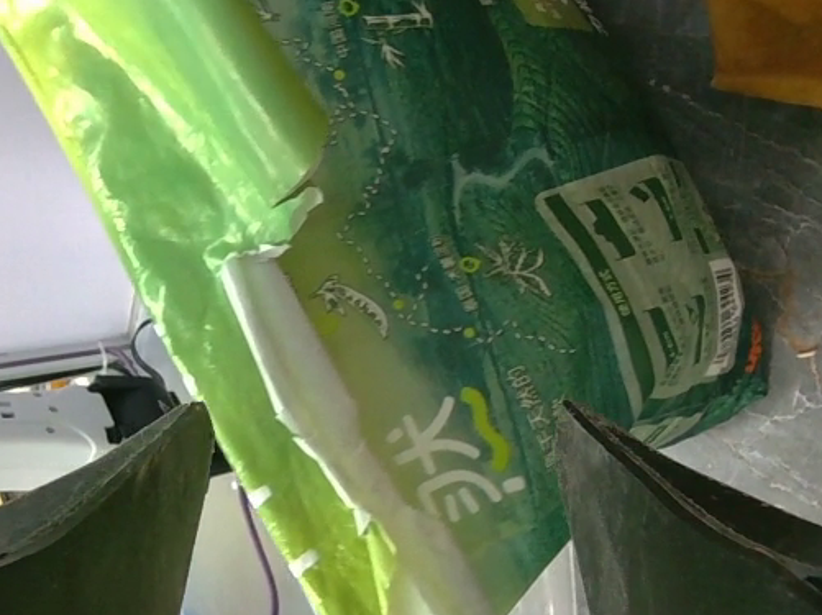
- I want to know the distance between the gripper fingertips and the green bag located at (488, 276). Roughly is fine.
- about 0.06 meters
